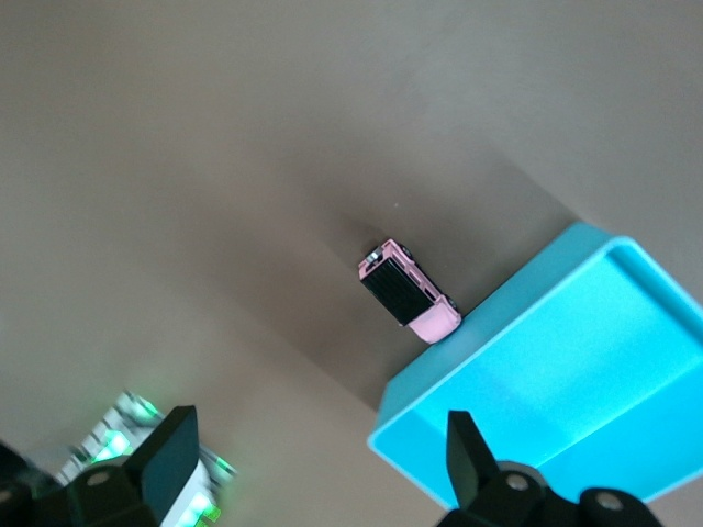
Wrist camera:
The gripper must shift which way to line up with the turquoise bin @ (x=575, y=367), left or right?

right

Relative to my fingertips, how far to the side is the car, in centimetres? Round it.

5 centimeters to the right

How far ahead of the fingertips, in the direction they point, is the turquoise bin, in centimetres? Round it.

32 centimeters

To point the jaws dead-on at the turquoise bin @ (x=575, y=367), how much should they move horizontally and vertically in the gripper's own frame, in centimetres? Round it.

27 centimeters to the right and 10 centimeters down

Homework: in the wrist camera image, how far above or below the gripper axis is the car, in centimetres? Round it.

2 centimeters up

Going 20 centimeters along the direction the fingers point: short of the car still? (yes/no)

yes

